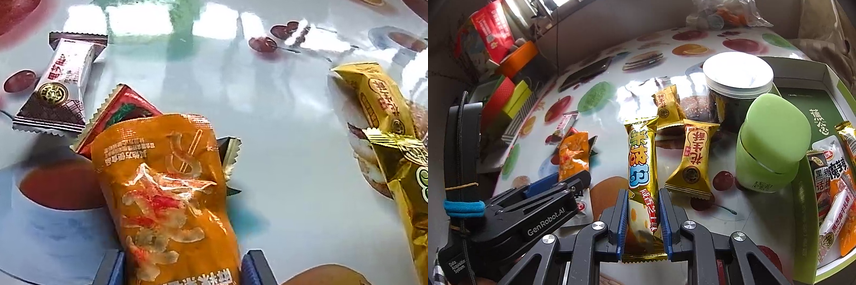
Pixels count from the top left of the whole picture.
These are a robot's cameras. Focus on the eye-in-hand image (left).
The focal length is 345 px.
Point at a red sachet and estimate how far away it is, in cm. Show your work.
Pixel: (128, 108)
Endpoints: (81, 136), (143, 97)
Size in pixels = √((143 − 81)² + (136 − 97)²) = 73 px
True size ≈ 3.3 cm
Distance = focal length × true size / size in pixels = 345 × 3.3 / 73 = 15.6 cm
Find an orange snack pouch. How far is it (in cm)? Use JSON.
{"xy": [173, 200], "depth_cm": 12.3}
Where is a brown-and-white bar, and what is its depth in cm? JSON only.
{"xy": [61, 88], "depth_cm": 15.3}
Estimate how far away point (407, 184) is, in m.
0.12
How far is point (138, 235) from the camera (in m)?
0.12
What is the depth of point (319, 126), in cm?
17.3
